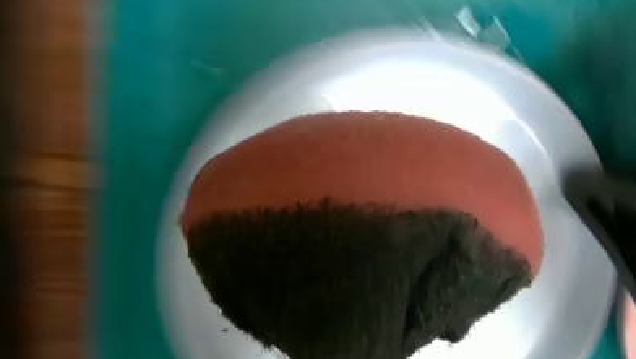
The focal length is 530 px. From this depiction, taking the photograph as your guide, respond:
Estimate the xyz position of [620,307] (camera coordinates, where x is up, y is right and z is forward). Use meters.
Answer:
(-0.060, 0.142, 0.238)

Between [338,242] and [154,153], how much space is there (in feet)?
0.551

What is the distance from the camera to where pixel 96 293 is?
22.7 cm

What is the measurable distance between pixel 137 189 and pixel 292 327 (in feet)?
0.552

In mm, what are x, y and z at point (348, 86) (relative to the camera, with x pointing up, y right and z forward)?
(39, 13, 222)

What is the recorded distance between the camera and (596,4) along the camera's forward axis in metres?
0.224

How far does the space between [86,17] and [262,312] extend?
183 millimetres

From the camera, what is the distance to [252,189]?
7.3cm

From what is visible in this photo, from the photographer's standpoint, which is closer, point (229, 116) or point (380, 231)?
point (380, 231)

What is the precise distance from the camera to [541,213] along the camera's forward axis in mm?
233

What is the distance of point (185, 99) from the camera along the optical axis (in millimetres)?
218

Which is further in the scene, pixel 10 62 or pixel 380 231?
pixel 10 62

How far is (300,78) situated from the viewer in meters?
0.220

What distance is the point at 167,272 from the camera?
0.227 m

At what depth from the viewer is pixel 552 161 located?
228 mm

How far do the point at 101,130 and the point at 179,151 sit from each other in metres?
0.032

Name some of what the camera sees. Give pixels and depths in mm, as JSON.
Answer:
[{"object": "sponge", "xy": [364, 195], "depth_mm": 69}, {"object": "light blue plate", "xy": [526, 114], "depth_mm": 227}]
